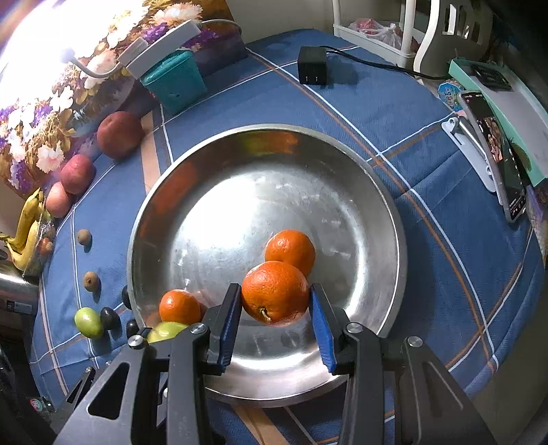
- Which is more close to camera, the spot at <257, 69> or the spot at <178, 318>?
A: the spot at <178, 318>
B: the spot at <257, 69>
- A
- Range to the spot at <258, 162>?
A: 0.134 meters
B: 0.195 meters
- B
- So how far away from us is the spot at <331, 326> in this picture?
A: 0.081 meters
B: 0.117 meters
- A
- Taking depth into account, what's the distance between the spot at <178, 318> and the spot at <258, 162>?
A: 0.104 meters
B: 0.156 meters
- B
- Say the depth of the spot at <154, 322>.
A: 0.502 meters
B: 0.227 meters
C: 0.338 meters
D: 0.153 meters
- D
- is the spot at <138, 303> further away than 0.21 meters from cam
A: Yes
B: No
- B
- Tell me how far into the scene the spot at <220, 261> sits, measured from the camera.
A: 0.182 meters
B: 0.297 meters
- A
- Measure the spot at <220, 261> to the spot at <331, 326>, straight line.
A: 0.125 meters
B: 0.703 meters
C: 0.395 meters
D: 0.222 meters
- A
